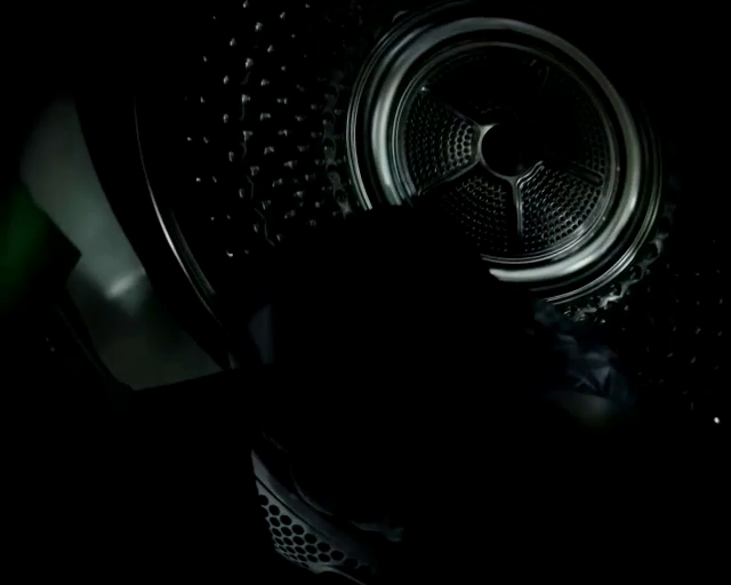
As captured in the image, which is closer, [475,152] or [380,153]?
[475,152]

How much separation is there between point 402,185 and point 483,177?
0.507ft

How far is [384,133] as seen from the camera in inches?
10.31

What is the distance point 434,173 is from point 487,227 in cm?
14.4

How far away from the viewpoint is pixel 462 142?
22.0 cm

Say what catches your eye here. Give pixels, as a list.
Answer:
- faint bluish cloth (595,366)

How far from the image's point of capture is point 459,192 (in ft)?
0.901

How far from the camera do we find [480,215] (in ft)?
0.901

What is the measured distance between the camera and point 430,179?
290 mm

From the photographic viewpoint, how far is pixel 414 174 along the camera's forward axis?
29.8 centimetres

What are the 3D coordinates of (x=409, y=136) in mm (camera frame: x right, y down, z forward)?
(85, -289, 259)

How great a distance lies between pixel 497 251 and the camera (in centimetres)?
28.6

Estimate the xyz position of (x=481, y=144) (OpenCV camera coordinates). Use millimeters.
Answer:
(195, -241, 204)

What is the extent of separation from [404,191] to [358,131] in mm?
151

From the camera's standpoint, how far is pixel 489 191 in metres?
0.242

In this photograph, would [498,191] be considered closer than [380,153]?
Yes

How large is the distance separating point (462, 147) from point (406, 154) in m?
0.107
